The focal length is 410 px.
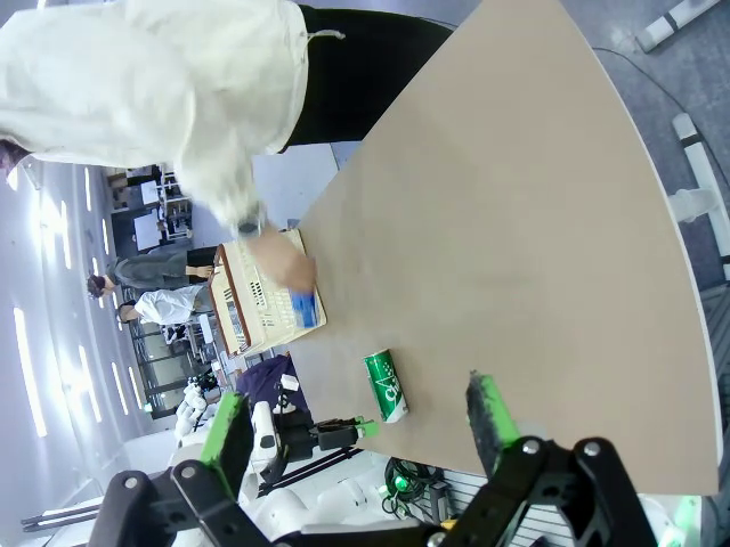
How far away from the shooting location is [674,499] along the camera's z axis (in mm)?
408

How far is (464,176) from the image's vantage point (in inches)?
20.19

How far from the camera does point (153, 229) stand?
21.280ft

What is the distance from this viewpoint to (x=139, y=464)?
535.1cm

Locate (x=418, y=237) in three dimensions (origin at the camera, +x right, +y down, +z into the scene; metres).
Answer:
(0.084, -0.070, 0.627)

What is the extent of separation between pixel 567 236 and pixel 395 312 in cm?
38.1

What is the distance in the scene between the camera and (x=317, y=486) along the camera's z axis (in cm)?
161.2

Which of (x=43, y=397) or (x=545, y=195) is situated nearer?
(x=545, y=195)

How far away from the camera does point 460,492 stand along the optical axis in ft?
2.97

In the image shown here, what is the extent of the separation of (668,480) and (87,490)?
4.58 m

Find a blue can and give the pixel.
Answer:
(302, 309)

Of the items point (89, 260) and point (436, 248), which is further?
point (89, 260)

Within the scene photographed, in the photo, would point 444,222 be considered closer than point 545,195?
No

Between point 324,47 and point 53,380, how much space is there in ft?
14.10

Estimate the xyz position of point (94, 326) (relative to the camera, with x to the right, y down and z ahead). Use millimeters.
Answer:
(-4027, 656, 5185)

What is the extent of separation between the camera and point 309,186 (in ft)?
10.52

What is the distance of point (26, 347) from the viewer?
2864 mm

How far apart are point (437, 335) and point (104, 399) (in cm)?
572.3
